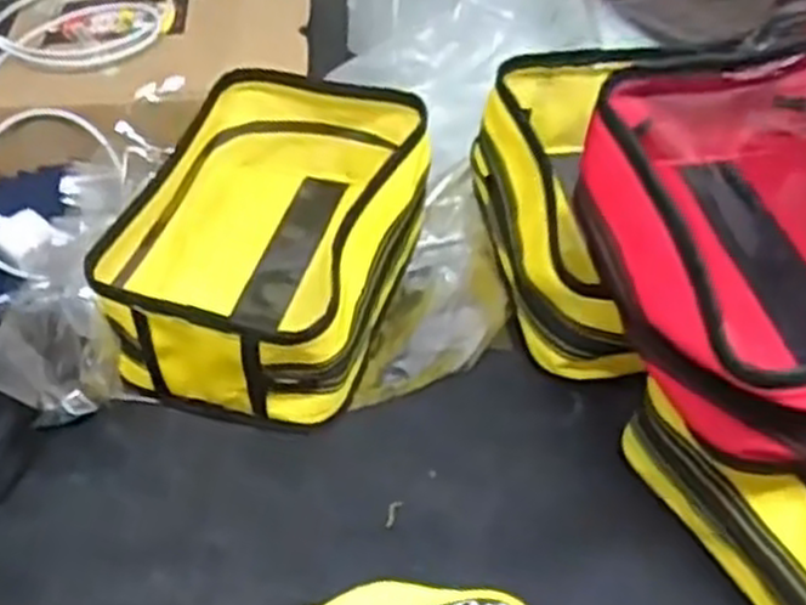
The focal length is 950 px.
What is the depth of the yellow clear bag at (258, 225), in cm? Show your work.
Edges: (256, 67), (256, 421)
True size ≈ 24.3 cm
Size in the image = 421 - 67 = 354 px
Depth = focal length × true size / size in the image = 950 × 24.3 / 354 = 65.2 cm
